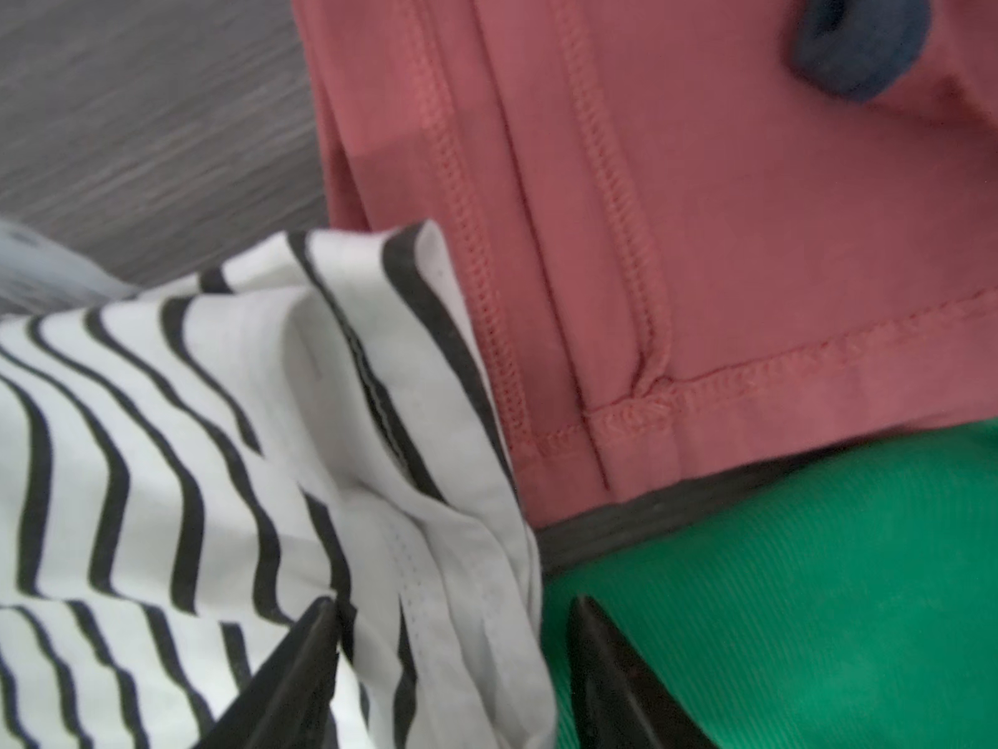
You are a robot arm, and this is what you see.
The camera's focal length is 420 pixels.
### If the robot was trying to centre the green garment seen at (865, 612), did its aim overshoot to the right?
No

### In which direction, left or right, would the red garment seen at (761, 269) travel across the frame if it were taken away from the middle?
Right

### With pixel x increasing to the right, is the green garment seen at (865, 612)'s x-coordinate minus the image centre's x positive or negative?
Positive

